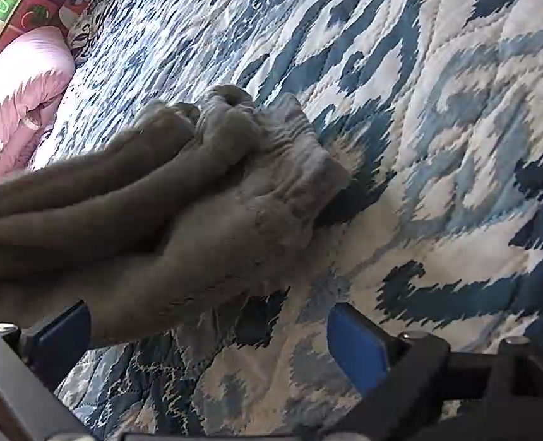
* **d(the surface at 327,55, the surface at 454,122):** 12.4 centimetres
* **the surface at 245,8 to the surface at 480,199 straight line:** 37.2 centimetres
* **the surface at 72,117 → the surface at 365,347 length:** 104.6 centimetres
